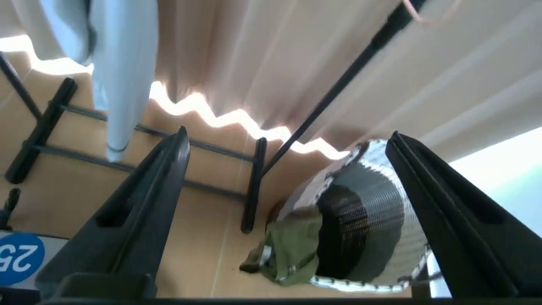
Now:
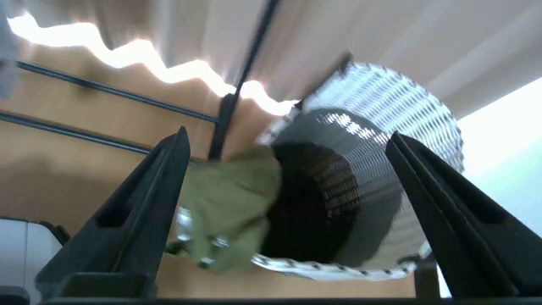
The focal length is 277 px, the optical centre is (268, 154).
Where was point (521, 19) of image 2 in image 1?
[484, 103]
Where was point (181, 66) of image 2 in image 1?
[227, 115]
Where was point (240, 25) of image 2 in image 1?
[277, 90]
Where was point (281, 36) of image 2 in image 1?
[307, 97]
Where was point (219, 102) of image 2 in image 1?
[255, 144]
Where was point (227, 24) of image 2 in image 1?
[267, 88]
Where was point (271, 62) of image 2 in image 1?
[297, 113]
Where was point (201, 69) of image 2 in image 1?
[241, 116]
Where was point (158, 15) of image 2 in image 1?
[215, 81]
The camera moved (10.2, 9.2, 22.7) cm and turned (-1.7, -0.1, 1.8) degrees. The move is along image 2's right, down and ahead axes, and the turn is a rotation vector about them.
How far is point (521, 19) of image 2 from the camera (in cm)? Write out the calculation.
In image 1: (484, 103)
Lens distortion: small
Corrected for the turn = (484, 103) rotated by (1.7, 0.1, -1.8) degrees = (484, 88)
Parallax in y = 88 - 19 = 69 px
Pixels from centre = 88 - 154 = -66 px
Depth = (focal length * move down - pixels from centre * move ahead) / parallax = (277 * 9.2 - (-66) * 22.7) / 69 = (2548.4 - (-1498.2)) / 69 = 4046.6 / 69 = 58.6 cm
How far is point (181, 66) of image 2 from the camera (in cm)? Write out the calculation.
In image 1: (227, 115)
Lens distortion: small
Corrected for the turn = (227, 115) rotated by (1.7, 0.1, -1.8) degrees = (226, 108)
Parallax in x = 226 - 181 = 45 px
Pixels from centre = 226 - 268 = -42 px
Depth = (focal length * move right - pixels from centre * move ahead) / parallax = (277 * 10.2 - (-42) * 22.7) / 45 = (2825.4 - (-953.4)) / 45 = 3778.8 / 45 = 84.0 cm
